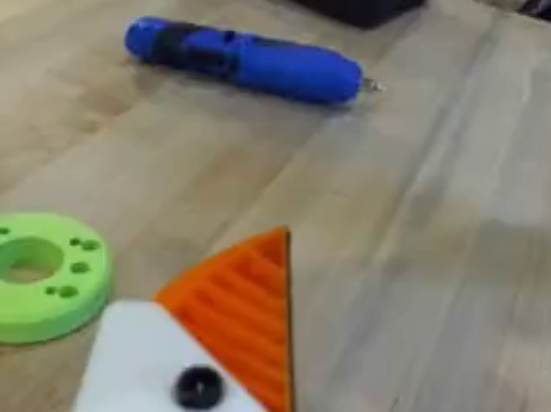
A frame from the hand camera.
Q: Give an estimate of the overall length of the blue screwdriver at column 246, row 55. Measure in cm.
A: I'd say 21.0 cm.
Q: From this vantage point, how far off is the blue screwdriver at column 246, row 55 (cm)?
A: Its depth is about 59.0 cm.
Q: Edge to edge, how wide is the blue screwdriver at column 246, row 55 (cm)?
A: I'd put it at 4.5 cm.
